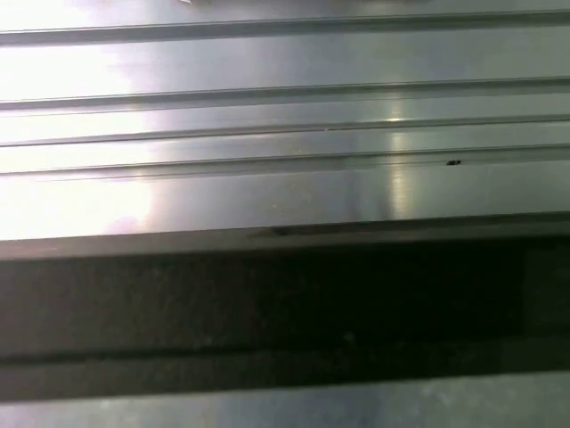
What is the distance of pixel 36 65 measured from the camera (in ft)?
0.66

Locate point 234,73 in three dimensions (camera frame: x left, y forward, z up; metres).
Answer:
(0.028, 0.203, 0.083)

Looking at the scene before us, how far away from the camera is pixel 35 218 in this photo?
0.21 m

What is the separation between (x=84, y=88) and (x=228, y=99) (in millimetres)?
83

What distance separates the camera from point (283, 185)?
210 mm

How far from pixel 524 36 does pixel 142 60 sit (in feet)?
0.73

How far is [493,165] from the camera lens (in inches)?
8.37

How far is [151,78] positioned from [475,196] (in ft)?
0.67

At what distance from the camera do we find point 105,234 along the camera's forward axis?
0.21 meters

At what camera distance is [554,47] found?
206 mm

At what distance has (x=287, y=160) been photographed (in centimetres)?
21.1

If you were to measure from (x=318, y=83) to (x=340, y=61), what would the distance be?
18mm

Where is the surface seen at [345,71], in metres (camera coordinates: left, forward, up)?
(-0.036, 0.205, 0.085)

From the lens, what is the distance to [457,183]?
212mm

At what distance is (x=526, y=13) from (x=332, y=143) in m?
0.14

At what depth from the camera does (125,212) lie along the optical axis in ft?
0.68

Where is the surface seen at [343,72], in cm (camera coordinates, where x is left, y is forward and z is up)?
(-3.5, 20.5, 8.4)

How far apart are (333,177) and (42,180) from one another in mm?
173
